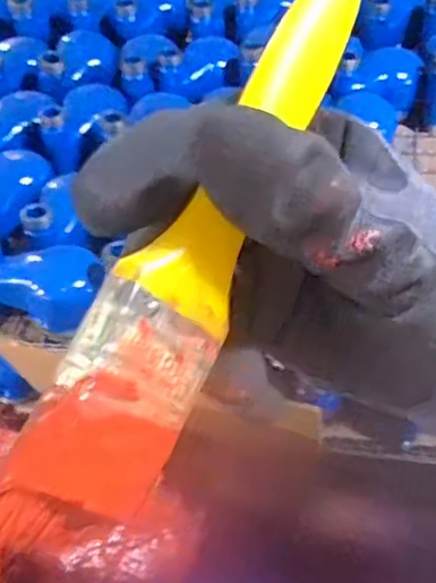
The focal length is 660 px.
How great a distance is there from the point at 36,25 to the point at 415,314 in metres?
0.89

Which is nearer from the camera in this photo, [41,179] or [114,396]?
[114,396]

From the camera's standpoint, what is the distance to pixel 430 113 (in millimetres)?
885

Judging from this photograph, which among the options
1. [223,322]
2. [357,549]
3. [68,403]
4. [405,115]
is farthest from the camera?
[405,115]

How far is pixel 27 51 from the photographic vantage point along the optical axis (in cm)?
92.6

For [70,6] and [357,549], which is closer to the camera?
[357,549]

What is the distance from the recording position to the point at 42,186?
78.0cm

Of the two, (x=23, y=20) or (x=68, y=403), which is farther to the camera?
(x=23, y=20)

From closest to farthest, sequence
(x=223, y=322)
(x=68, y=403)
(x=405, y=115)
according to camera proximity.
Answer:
(x=68, y=403), (x=223, y=322), (x=405, y=115)

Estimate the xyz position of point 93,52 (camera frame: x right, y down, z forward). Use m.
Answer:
(-0.166, -0.317, 0.936)

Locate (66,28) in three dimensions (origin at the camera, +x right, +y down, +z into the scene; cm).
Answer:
(-20.5, -35.2, 95.1)

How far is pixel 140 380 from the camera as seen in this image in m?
0.15

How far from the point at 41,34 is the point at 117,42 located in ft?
0.33

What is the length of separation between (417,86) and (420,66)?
26 mm

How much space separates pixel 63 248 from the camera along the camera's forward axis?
70.6cm

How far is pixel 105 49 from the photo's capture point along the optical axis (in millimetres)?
940

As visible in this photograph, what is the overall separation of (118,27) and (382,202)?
852 millimetres

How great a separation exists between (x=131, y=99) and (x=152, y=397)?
2.527 ft

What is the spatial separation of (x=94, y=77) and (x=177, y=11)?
0.547 ft

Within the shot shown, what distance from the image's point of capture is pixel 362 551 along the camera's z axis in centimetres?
72.4

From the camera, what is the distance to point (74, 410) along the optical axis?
143 millimetres

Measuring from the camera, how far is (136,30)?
0.94 m

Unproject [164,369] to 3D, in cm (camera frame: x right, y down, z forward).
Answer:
(-1.3, 1.8, 15.6)
